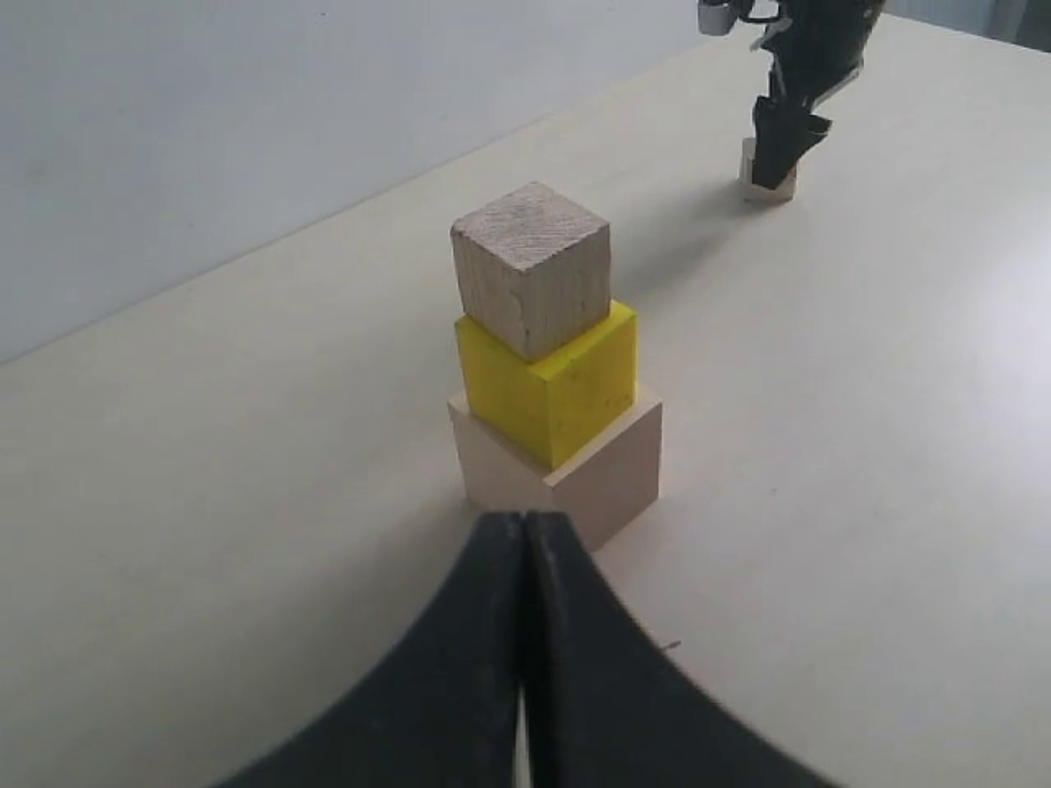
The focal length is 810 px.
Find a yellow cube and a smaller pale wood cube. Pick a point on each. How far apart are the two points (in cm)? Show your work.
Yellow cube: pixel (552, 403), depth ≈ 35.1 cm
Smaller pale wood cube: pixel (531, 253), depth ≈ 32.1 cm
Difference in the image plane ≈ 6.2 cm
Depth difference = 35.1 − 32.1 = 3.0 cm
Distance = √(difference in the image plane² + depth difference²) = √(6.2² + 3.0²) = 6.9 cm
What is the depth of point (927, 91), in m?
0.795
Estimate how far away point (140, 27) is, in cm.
55.5
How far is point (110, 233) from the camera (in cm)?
61.1
